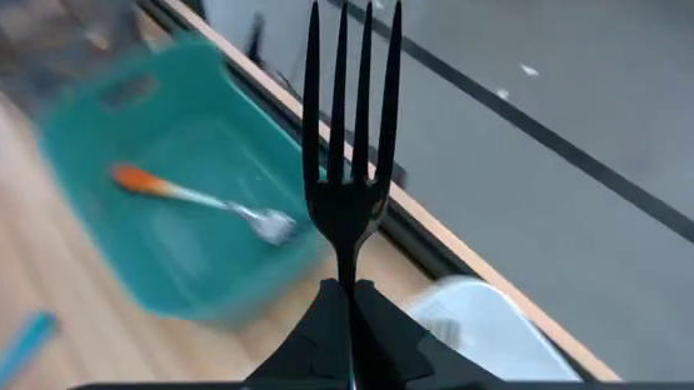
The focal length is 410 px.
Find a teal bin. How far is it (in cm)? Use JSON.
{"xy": [161, 116], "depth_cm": 34.2}
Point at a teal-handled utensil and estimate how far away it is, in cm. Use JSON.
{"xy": [39, 329], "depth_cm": 28.8}
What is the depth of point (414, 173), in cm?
135.2
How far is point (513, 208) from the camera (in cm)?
127.7
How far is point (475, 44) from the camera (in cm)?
162.3
